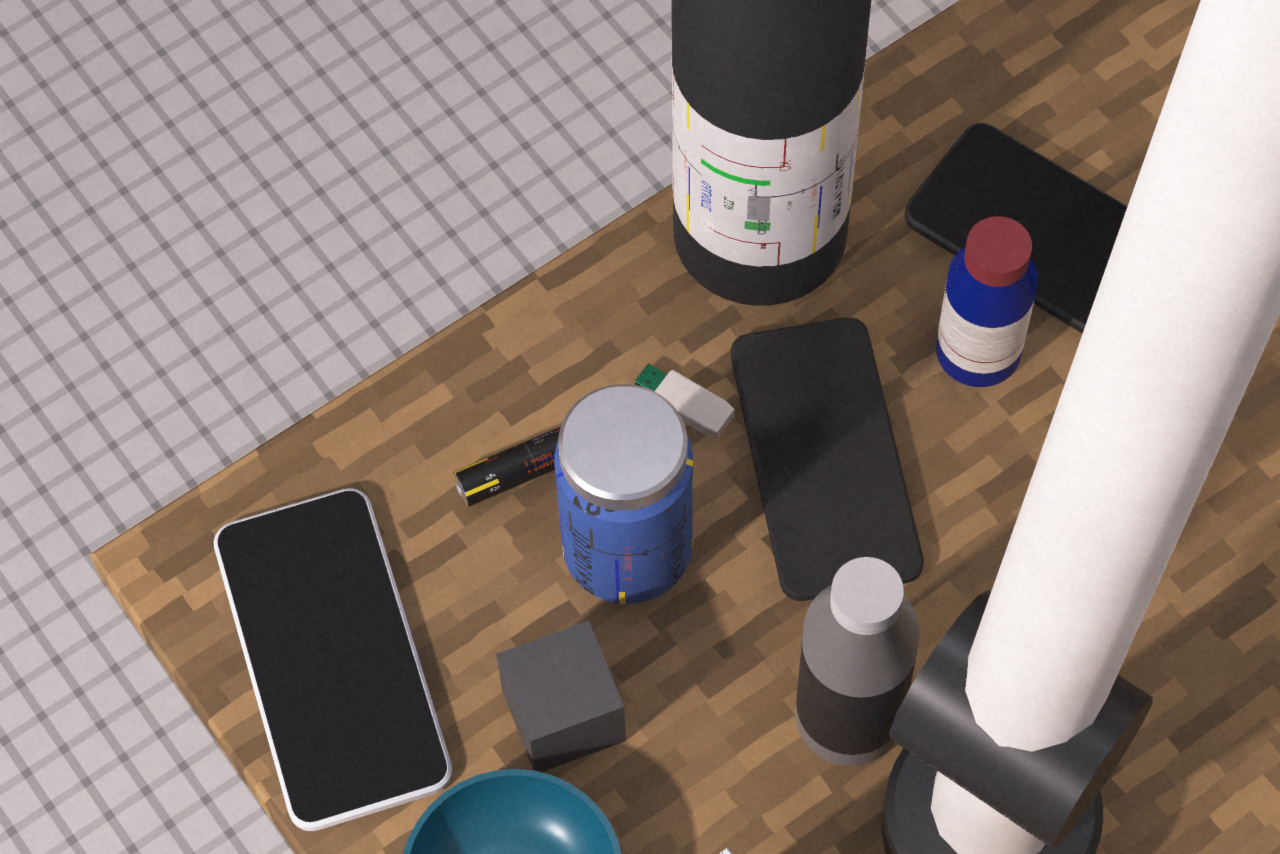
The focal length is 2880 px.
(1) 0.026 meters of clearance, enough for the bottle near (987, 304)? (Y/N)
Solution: N.
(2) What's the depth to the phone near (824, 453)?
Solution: The phone near (824, 453) sits about 1.38 meters away.
